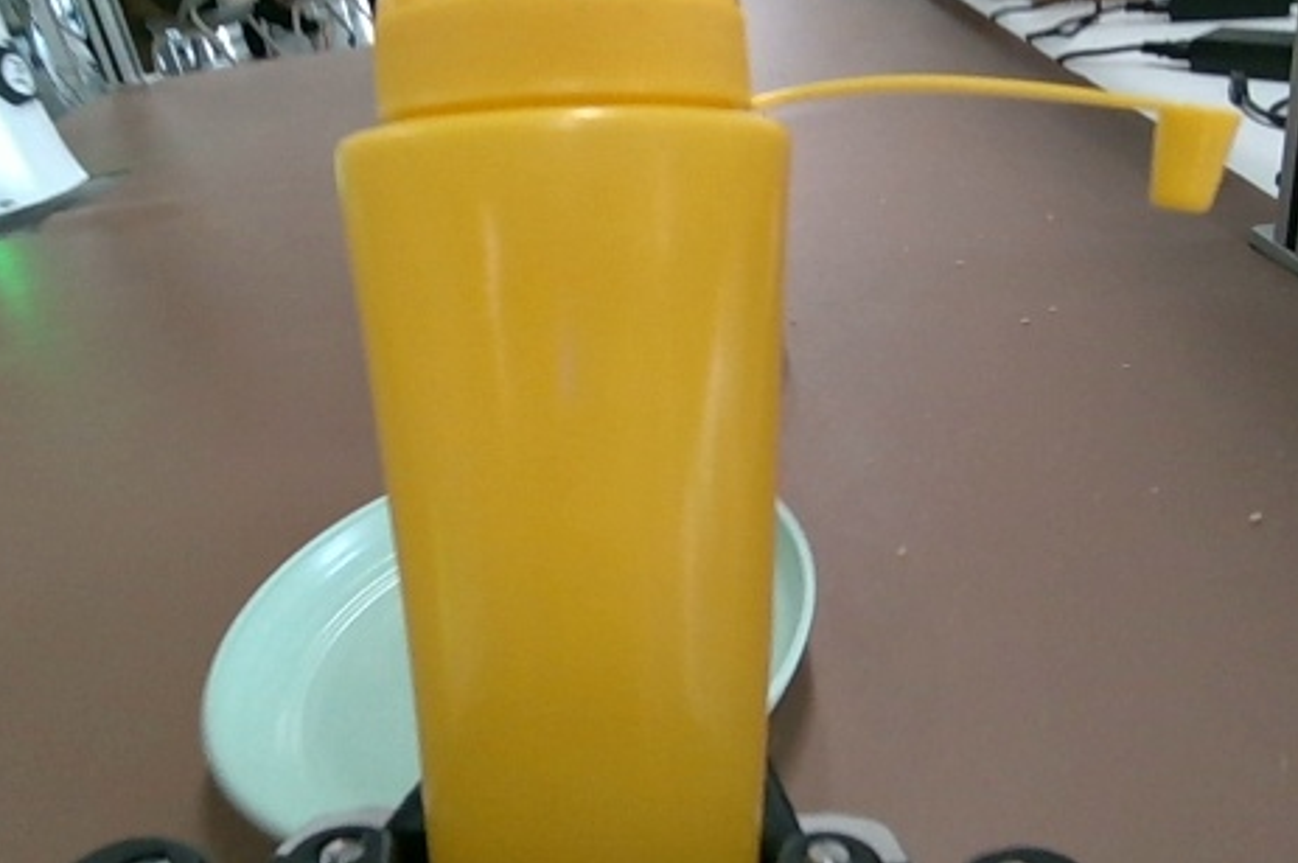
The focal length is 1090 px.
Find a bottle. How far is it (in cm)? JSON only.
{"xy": [562, 203], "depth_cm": 8.0}
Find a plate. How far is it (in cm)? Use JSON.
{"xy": [306, 693], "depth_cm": 35.8}
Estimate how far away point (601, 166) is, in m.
0.08
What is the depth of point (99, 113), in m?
1.45
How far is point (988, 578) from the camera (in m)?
0.38
